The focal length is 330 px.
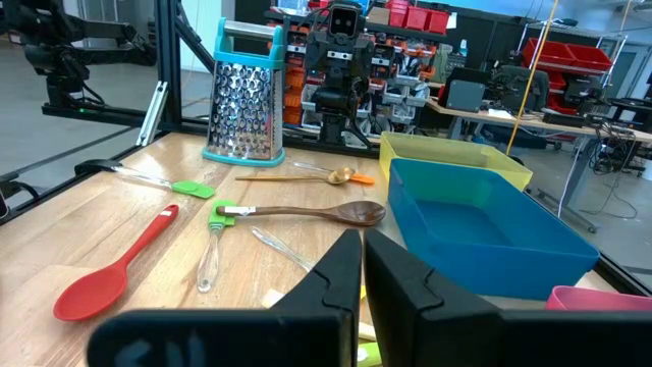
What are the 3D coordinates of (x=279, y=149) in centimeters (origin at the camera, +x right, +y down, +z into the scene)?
(-9.4, -7.1, 64.8)

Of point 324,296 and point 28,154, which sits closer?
point 324,296

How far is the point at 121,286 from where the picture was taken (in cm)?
28.4

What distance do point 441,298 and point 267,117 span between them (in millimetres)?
565

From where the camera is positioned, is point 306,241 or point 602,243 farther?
point 602,243

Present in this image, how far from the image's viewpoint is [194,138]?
0.704 metres

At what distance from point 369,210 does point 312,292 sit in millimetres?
413

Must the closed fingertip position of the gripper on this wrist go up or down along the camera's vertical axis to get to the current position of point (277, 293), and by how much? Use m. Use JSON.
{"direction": "down", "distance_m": 0.080}

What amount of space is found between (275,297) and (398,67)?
2.187 m

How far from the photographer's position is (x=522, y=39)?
13.415ft

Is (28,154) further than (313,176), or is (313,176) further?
(28,154)

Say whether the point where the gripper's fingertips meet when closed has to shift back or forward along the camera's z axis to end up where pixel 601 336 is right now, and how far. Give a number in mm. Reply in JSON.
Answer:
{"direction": "back", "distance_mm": 73}

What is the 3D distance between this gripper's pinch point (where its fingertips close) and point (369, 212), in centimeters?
36.3

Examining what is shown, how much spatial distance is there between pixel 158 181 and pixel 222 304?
27.3cm

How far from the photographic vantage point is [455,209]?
55.7cm

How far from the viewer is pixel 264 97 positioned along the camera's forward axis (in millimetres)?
580

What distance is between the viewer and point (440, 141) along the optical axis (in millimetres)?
739

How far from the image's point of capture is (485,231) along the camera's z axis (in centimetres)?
49.9

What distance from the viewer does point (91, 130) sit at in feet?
9.681

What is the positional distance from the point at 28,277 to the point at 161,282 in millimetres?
111

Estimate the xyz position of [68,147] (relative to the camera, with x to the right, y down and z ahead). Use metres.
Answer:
(-2.031, -0.303, 2.582)

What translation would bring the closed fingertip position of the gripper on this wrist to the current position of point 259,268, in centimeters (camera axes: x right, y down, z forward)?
(-8.3, 6.9, 24.4)

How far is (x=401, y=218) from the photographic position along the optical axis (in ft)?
1.497

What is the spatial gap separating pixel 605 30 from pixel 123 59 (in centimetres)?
565.2

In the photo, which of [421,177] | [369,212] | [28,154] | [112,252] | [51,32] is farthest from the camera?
[28,154]

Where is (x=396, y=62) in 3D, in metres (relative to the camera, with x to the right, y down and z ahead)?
(0.462, -0.826, 2.222)

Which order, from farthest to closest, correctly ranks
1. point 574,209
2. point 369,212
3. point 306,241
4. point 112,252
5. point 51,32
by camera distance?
point 574,209 > point 51,32 > point 369,212 > point 306,241 > point 112,252
